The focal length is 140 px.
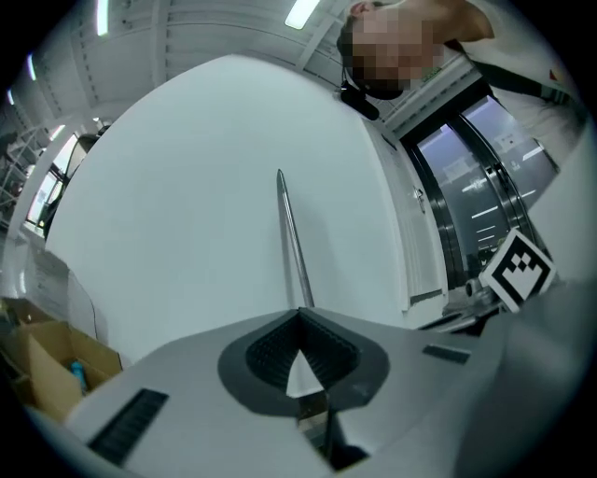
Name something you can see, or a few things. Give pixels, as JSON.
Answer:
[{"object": "handle", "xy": [296, 244]}]

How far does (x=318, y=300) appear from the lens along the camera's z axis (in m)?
0.37

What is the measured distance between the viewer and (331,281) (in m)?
0.41

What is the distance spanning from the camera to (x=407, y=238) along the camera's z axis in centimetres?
86.1

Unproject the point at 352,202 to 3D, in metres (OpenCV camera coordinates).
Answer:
(0.230, -0.162, 0.578)

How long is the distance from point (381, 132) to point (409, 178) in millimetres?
763

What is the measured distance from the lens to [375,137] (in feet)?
4.09

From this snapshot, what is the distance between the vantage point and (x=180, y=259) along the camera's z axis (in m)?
0.26

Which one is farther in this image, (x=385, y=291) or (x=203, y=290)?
(x=385, y=291)

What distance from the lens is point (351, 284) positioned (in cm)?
44.0

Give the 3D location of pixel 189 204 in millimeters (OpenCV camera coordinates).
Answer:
(-269, -85, 293)

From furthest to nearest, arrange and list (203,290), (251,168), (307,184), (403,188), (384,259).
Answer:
1. (403,188)
2. (384,259)
3. (307,184)
4. (251,168)
5. (203,290)

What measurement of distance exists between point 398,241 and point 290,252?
2.155 ft

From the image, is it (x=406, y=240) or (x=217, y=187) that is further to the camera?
(x=406, y=240)

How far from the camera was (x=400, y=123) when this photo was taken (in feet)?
5.72

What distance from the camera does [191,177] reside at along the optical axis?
30.9cm

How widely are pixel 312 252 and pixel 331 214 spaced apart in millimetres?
174

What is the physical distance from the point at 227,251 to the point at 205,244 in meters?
0.05
